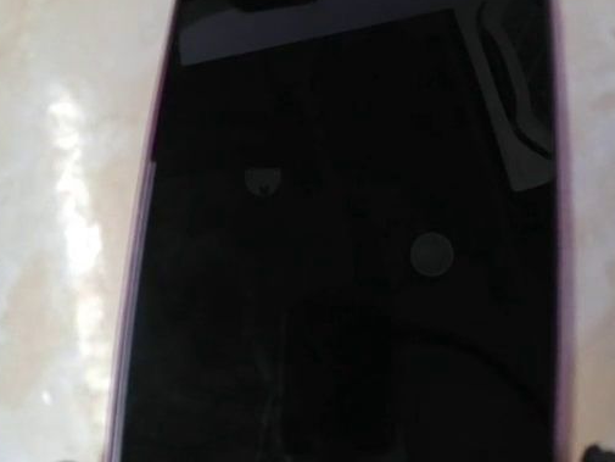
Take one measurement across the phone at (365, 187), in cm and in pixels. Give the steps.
True size ≈ 7.3 cm
Opposite edges: (144, 187), (558, 187)
Apparent size = 558 - 144 = 414 px
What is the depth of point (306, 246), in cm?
10.2
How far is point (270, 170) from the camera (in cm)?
10.6
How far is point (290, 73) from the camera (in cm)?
11.0
